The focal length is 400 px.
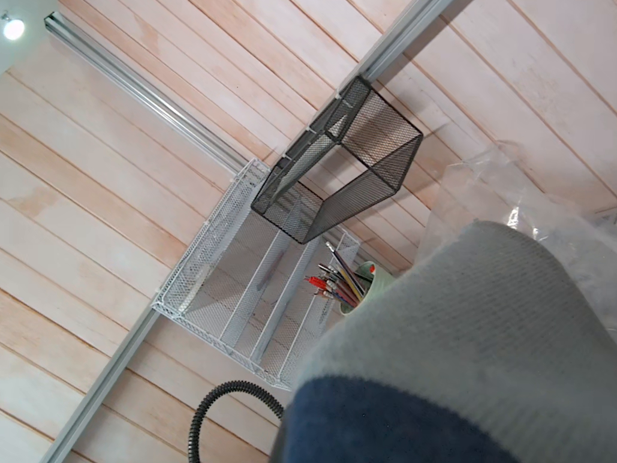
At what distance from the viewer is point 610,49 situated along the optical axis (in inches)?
16.51

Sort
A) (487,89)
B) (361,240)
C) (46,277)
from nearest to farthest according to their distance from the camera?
(487,89) → (46,277) → (361,240)

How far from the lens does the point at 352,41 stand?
1.866 feet

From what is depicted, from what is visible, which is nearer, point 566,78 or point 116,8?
point 566,78

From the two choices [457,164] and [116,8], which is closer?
[457,164]

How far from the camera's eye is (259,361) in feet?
2.715

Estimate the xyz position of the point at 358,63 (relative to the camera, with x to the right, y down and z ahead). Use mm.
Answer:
(75, -233, 577)

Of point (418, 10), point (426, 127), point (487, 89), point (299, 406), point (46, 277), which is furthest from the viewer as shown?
point (46, 277)

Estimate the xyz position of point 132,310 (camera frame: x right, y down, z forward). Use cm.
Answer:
(-34.6, 14.3, 82.7)

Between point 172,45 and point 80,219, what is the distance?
14.80 inches

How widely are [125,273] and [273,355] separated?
1.100ft

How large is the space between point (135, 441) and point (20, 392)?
21.0 cm

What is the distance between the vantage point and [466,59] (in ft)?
1.715

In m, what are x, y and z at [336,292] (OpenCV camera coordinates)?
(0.052, 0.103, 0.750)

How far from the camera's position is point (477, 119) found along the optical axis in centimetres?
58.9

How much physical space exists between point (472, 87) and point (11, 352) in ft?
2.854

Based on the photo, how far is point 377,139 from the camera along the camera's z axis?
0.698 meters

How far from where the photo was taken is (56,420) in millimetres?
746

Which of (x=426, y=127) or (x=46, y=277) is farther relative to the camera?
(x=46, y=277)

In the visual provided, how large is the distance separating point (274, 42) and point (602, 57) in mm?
460

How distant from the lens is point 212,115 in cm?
91.7

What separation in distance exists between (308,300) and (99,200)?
18.85 inches

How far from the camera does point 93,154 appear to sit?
86.9cm
